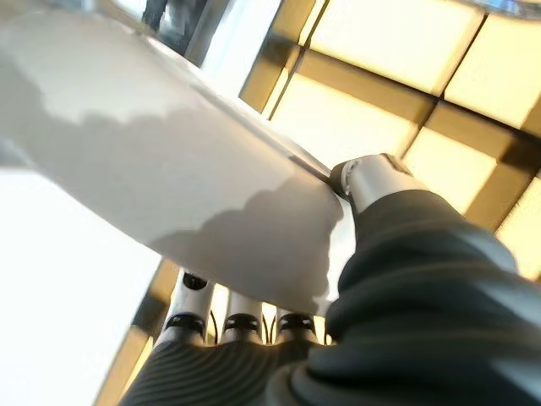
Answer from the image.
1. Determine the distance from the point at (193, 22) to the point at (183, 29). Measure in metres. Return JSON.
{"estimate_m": 0.015}
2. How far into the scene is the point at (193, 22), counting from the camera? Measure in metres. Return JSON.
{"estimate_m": 0.304}
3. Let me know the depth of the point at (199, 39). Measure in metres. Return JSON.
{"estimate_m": 0.313}
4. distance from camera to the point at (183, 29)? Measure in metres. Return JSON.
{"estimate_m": 0.309}
